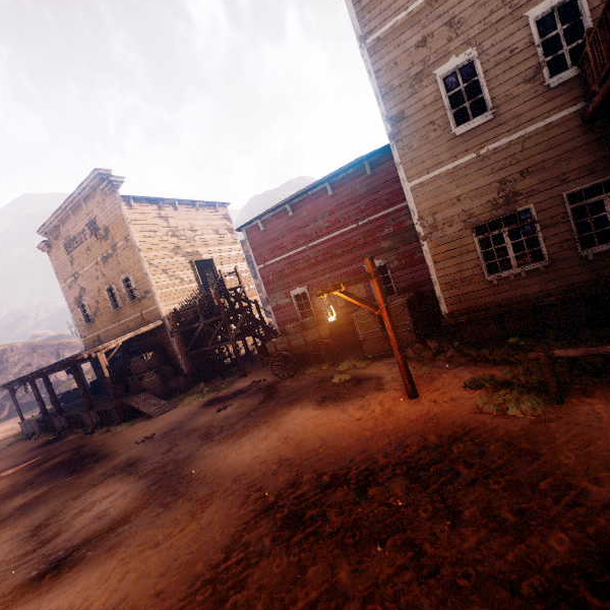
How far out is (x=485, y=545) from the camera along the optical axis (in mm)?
3345

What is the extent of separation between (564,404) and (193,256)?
1974 cm

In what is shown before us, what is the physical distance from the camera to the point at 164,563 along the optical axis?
478cm

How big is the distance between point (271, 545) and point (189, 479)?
3.64 metres

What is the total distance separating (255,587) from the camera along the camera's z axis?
12.5 ft

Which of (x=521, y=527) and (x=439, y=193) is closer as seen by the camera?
(x=521, y=527)

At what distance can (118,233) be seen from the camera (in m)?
18.5

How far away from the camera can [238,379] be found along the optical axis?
16416 millimetres

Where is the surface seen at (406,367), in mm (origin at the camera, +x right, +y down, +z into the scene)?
(2300, 1426, 7320)

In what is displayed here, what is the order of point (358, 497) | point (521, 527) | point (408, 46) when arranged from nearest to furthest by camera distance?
1. point (521, 527)
2. point (358, 497)
3. point (408, 46)

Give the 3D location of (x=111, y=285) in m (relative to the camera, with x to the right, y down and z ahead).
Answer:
(-11.68, -1.18, 19.87)

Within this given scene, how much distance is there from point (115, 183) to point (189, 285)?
6483 mm

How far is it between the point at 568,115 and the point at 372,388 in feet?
25.7

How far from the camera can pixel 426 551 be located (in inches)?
138

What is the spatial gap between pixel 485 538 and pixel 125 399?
16765mm

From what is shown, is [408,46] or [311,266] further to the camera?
[311,266]

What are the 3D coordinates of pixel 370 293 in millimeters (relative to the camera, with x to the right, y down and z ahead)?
(2754, -478, 13615)

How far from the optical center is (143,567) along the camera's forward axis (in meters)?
4.83

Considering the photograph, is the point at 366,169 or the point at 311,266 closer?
the point at 366,169

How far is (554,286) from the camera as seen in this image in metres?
7.99

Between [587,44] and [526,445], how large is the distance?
726cm

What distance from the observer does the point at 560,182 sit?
297 inches

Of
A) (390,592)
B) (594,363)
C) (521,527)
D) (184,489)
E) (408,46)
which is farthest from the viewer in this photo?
(408,46)
